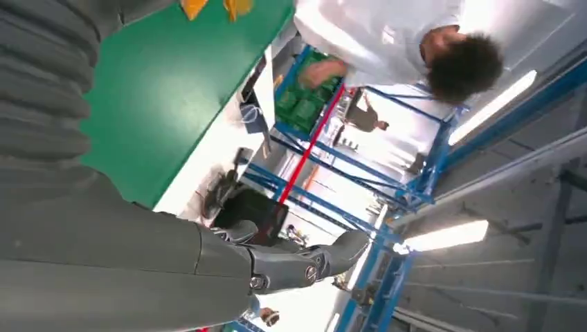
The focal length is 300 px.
By how much does the camera's distance to the spot at pixel (303, 114) exceed its distance to the spot at pixel (108, 48)?
[A] 147 cm
[B] 257 cm
[C] 782 cm
[D] 449 cm
[B]
Give me the direct distance from the spot at pixel (108, 48) to the spot at pixel (303, 114).
[A] 1441 cm
[B] 262 cm
[C] 463 cm
[D] 817 cm
[B]
